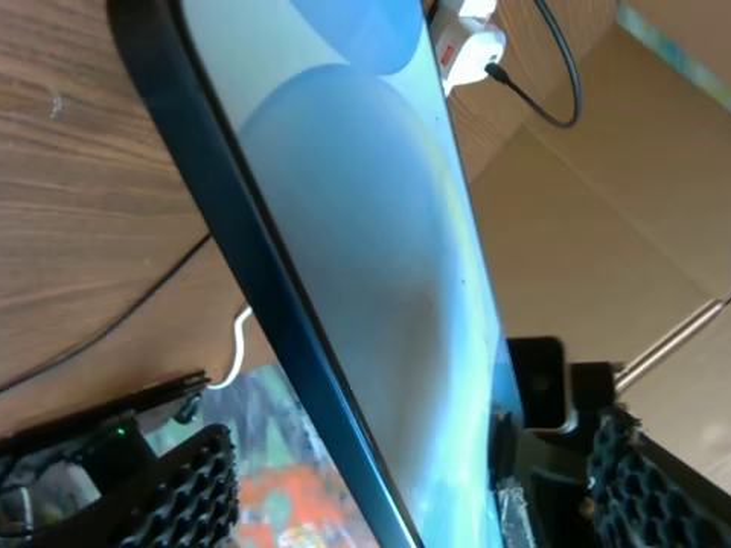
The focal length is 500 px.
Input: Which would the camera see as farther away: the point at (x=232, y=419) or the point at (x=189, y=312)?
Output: Farther: the point at (x=232, y=419)
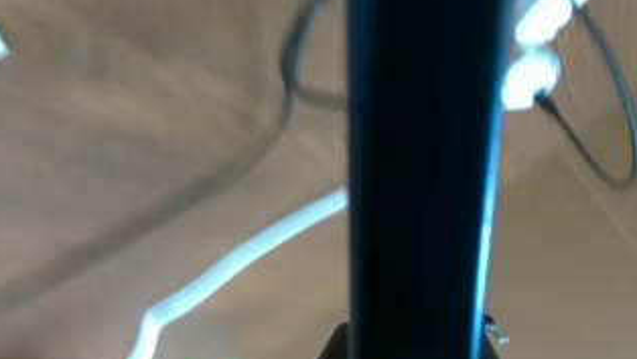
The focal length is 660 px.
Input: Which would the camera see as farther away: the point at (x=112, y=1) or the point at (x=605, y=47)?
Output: Farther: the point at (x=605, y=47)
